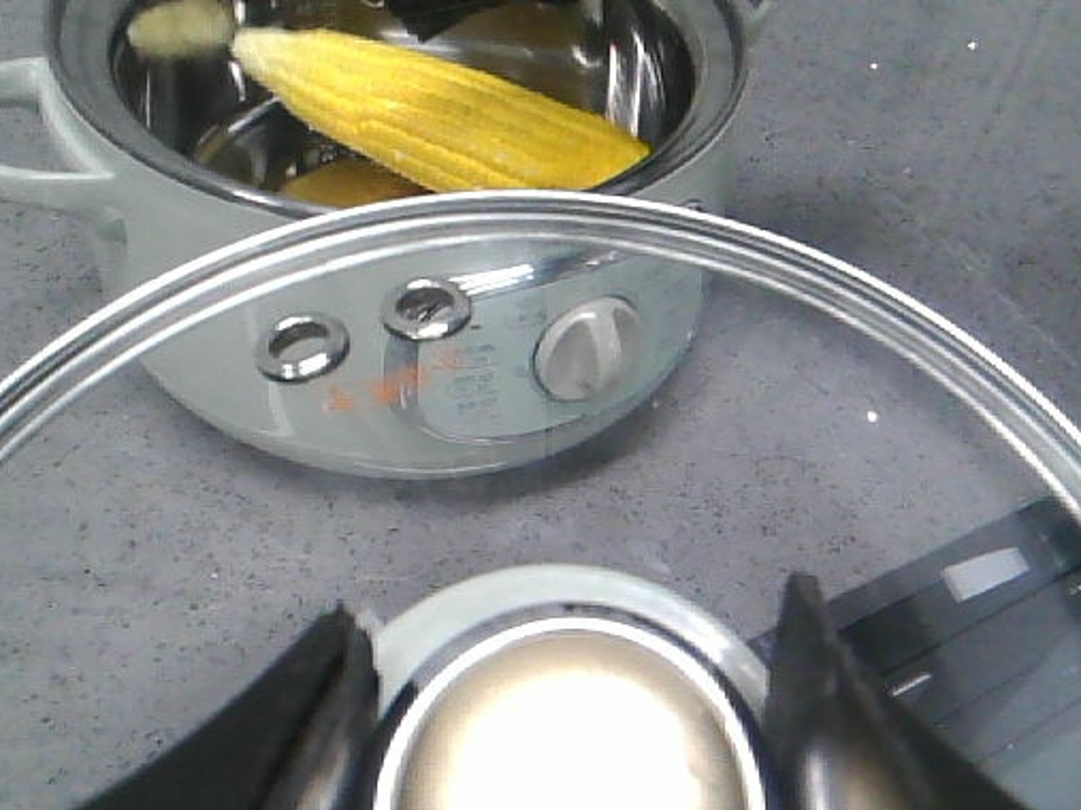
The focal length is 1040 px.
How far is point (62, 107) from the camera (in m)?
0.328
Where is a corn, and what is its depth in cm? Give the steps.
Location: (448, 126)
Opposite edges: (414, 180), (451, 62)
Size in the image = sqrt((451 - 414)**2 + (180 - 62)**2) = 124 px
Real size ~ 4.9 cm
Distance = focal length * real size / size in the image = 1040 * 4.9 / 124 = 41.1 cm
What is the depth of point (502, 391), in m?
0.345
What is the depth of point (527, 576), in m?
0.118
